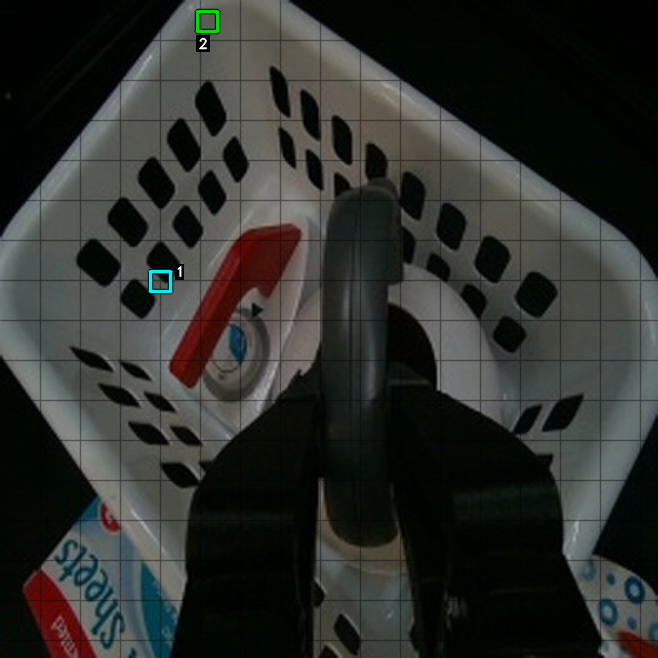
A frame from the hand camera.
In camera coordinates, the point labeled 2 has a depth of 224 millimetres.
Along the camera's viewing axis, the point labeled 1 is 272 millimetres out.
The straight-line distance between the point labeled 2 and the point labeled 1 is 124 millimetres.
